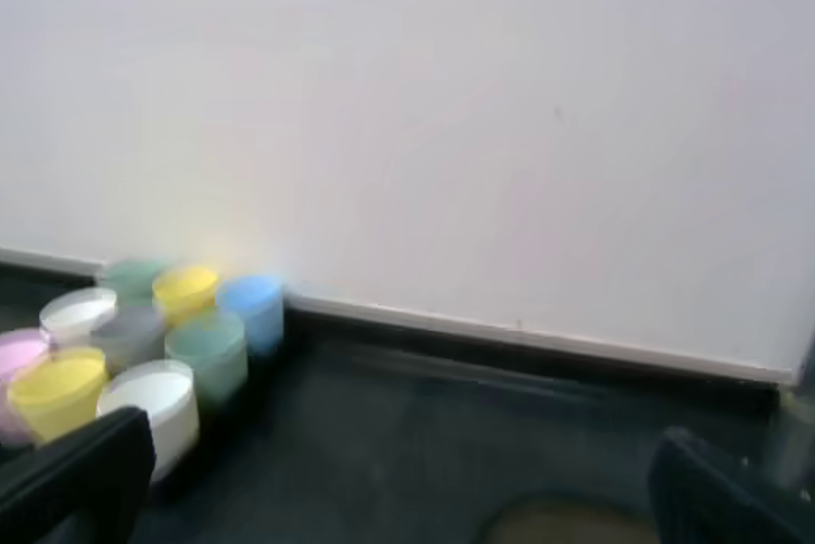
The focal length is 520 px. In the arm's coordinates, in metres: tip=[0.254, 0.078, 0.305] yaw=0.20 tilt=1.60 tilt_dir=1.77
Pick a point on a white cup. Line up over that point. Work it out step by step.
White cup: pixel (154, 388)
Where the gripper would land: below the picture
Offset right in the picture ~ -0.243 m
Offset up in the picture ~ 0.285 m
Picture right, in the arm's axes = (cos(yaw), sin(yaw)) = (cos(0.20), sin(0.20)) = (0.980, 0.199)
Picture up, in the arm's axes = (-sin(yaw), cos(yaw)) = (-0.199, 0.980)
Move = offset right * picture right + offset up * picture up = -0.243 * (0.980, 0.199) + 0.285 * (-0.199, 0.980) = (-0.295, 0.231) m
Goal = tip + move = (0.254, 0.078) + (-0.295, 0.231) = (-0.041, 0.309) m
Distance to move = sqrt((-0.295)**2 + 0.231**2) = 0.375 m
Lined up to begin with (within 0.02 m)? 0.375 >= 0.02, so no
